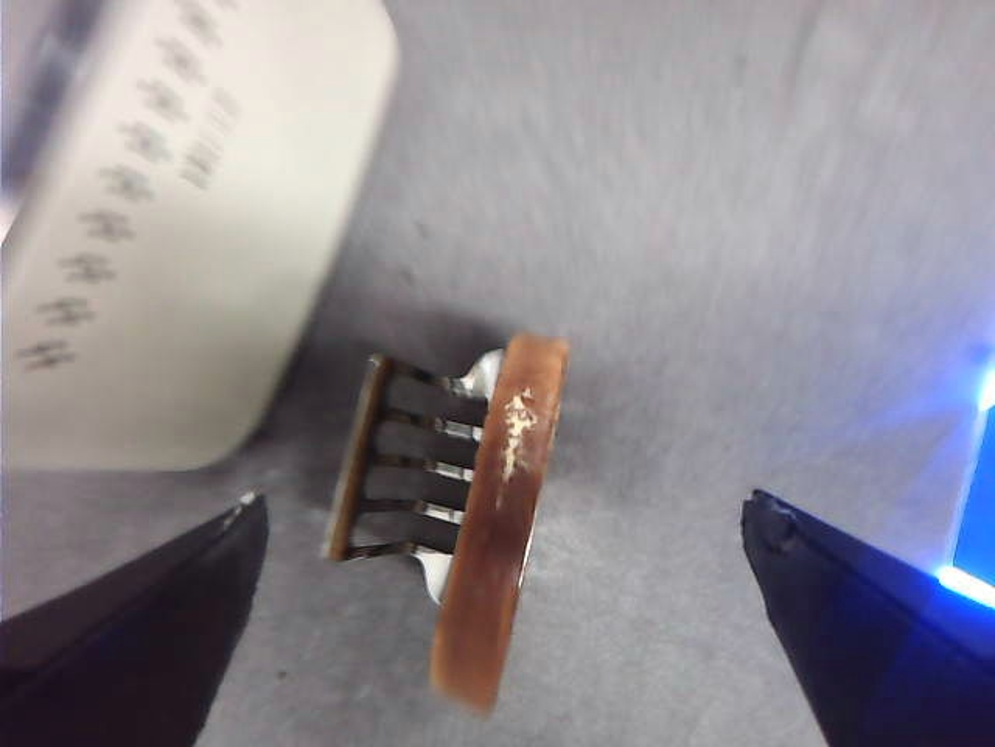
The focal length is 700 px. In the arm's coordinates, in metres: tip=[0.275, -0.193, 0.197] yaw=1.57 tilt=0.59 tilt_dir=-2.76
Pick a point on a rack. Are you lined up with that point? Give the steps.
Rack: pixel (397, 459)
Where the gripper would land: (614, 511)
Gap right in the picture ≈ -0.089 m
Gap up in the picture ≈ 0.023 m
Picture right, in the arm's axes = (cos(yaw), sin(yaw)) = (cos(1.57), sin(1.57)) = (0.001, 1.000)
Picture up, in the arm's axes = (-sin(yaw), cos(yaw)) = (-1.000, 0.001)
Move = gap right × picture right + gap up × picture up = -0.089 × (0.001, 1.000) + 0.023 × (-1.000, 0.001) = (-0.023, -0.089) m
Target = tip + move = (0.275, -0.193) + (-0.023, -0.089) = (0.252, -0.282) m
Length of the move = √((-0.023)² + (-0.089)²) = 0.092 m
Lined up (within 0.02 m)? 0.092 ≥ 0.02, so no
